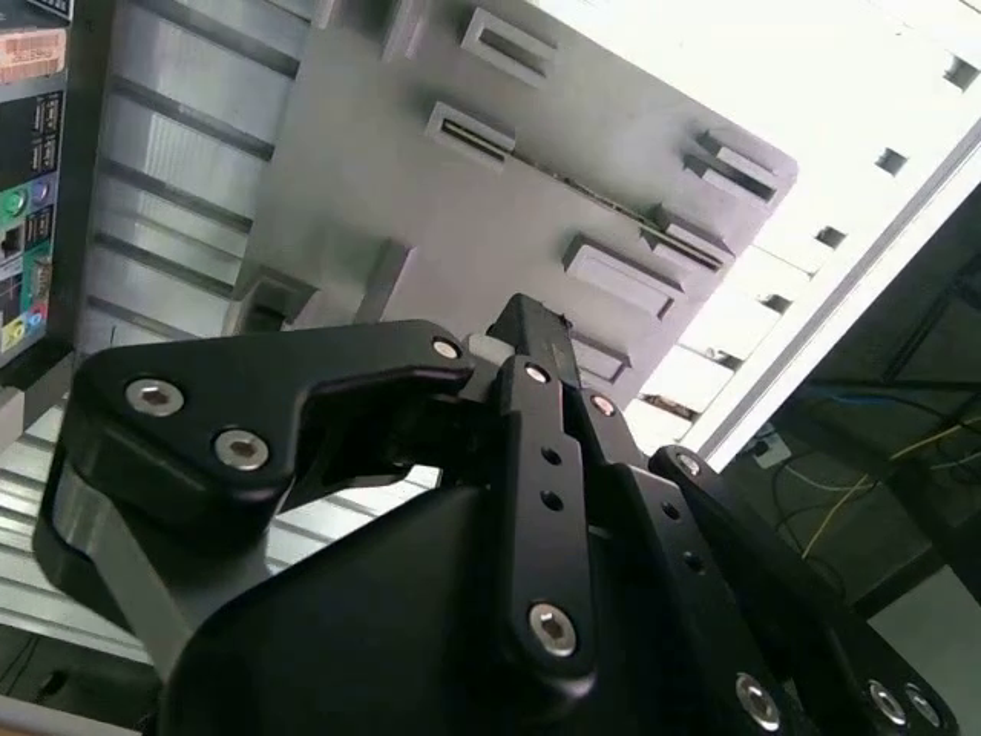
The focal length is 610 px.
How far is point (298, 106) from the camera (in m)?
0.26
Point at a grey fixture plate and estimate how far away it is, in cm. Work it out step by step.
Position in the image: (362, 183)
Edges: (282, 126), (743, 247)
Size in pixels = sqrt((743 - 282)^2 + (247 - 126)^2) = 477 px
Actual size: about 22.0 cm
Distance from the camera = focal length * actual size / size in pixels = 610 * 22.0 / 477 = 28.1 cm
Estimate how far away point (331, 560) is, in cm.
7.0
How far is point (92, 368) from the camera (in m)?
0.07
